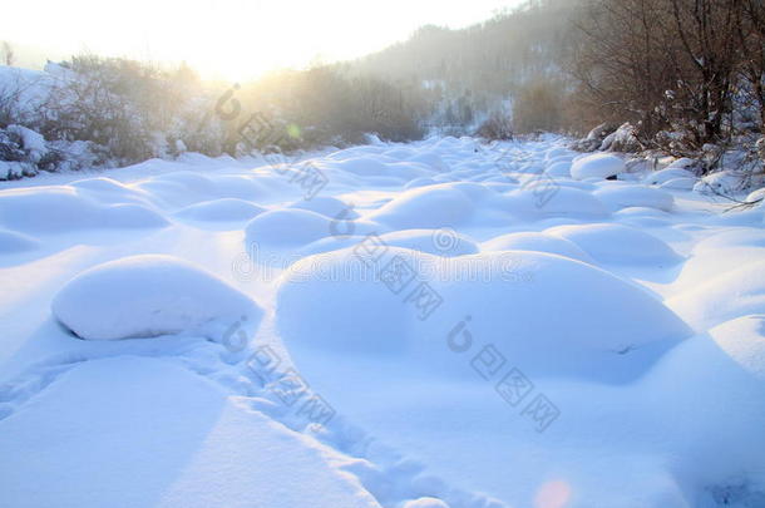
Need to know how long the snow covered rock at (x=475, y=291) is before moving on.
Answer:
220 cm
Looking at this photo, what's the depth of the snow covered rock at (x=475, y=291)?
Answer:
262 cm
